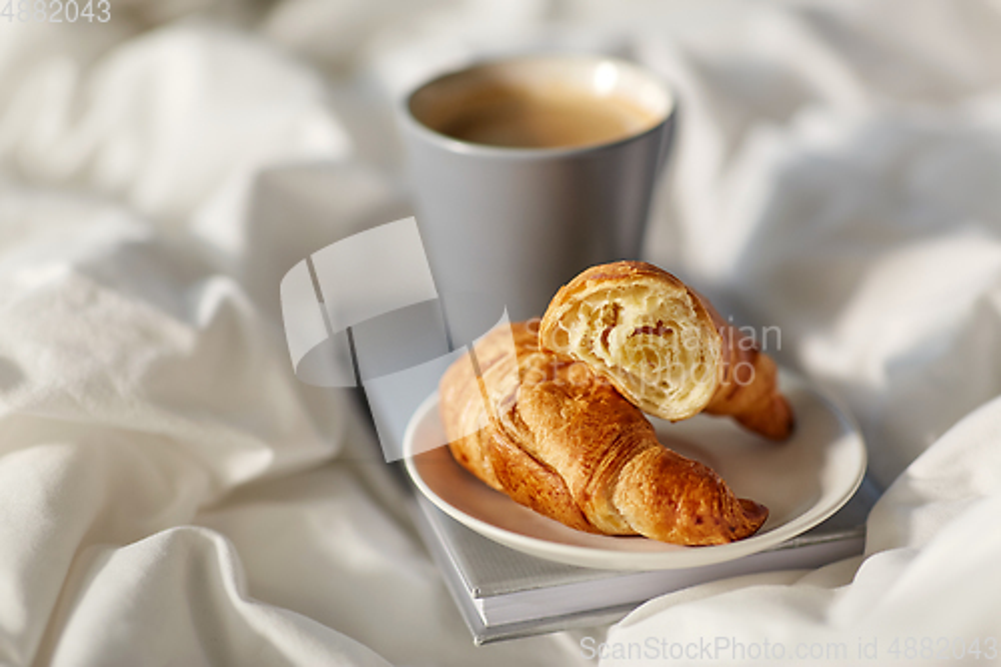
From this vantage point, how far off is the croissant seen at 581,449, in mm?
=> 453
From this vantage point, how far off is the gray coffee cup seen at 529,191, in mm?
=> 559
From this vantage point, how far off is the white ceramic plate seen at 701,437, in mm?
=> 524
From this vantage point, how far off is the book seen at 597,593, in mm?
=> 474
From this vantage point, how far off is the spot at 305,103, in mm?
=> 728
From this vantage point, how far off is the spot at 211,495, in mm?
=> 523
